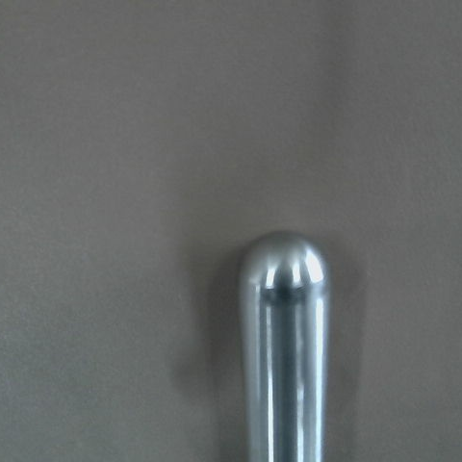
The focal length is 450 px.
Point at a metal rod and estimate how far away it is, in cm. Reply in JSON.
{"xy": [284, 271], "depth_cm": 12.2}
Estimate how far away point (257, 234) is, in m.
0.125
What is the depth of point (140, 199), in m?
0.120
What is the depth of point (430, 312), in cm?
13.9
